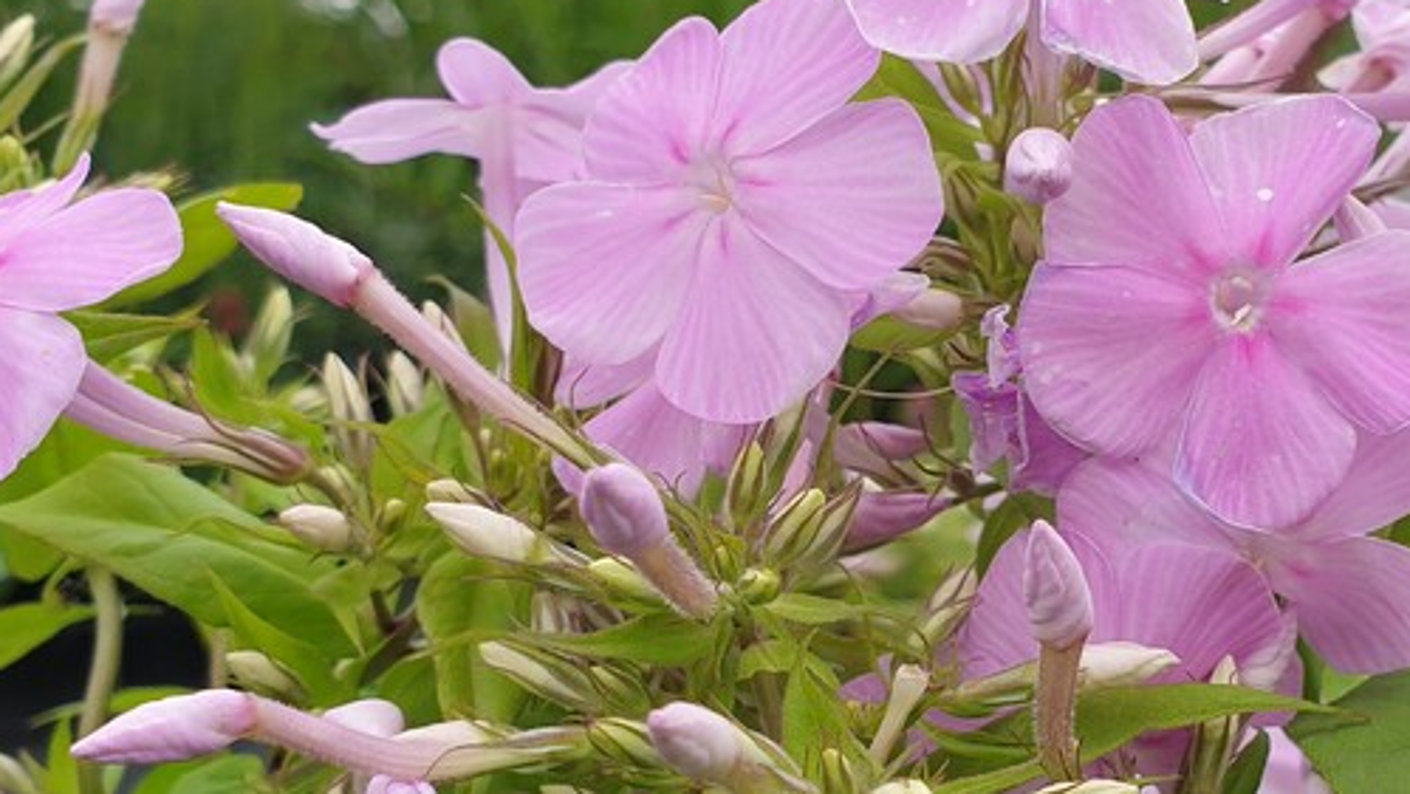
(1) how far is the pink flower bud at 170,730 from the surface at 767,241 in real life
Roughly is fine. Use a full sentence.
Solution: The 3D distance between the surface at 767,241 and the pink flower bud at 170,730 comes to 4 cm.
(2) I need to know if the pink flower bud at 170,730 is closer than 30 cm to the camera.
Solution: Yes
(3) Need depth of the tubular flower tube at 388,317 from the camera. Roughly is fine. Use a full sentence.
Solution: The camera sees the tubular flower tube at 388,317 at a depth of 20 cm.
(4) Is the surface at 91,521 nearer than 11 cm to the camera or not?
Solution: No
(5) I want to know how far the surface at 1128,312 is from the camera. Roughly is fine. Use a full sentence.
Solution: The range from the camera to the surface at 1128,312 is 19 cm.
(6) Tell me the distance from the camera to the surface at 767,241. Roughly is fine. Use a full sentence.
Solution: The photo places the surface at 767,241 at a depth of 19 cm.
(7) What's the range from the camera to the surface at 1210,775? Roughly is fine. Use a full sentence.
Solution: The camera is separated from the surface at 1210,775 by 20 cm.
